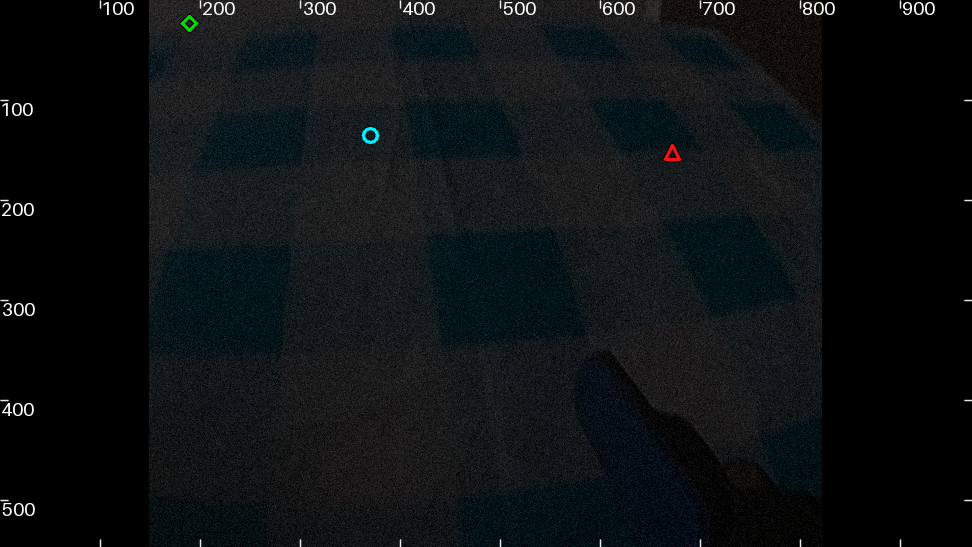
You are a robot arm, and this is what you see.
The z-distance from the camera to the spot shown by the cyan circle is 28 cm.
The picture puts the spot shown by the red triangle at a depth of 29 cm.
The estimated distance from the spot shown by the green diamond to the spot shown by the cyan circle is 131 cm.
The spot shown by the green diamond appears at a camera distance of 119 cm.
